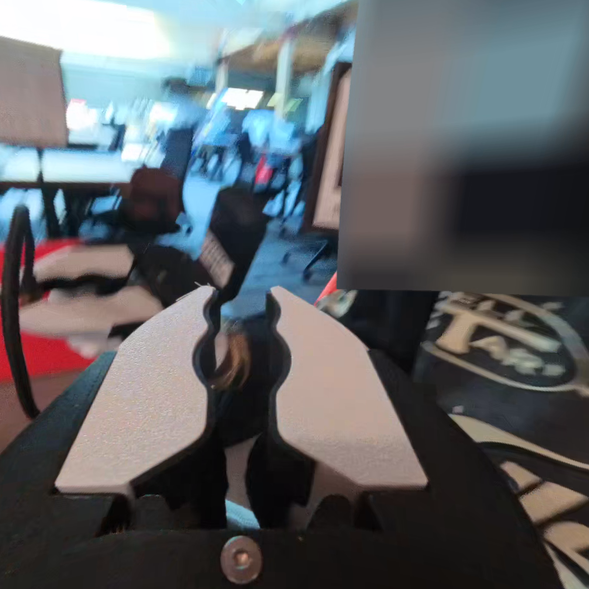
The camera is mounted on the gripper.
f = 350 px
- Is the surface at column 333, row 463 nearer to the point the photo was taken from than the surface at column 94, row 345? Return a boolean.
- True
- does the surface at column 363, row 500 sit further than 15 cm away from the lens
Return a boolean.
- False
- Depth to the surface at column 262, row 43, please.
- 510.6 cm
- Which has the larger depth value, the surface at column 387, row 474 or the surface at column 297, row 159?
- The surface at column 297, row 159
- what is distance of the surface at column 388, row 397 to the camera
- 8.3 cm
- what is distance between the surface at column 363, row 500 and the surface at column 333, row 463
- 0.8 cm
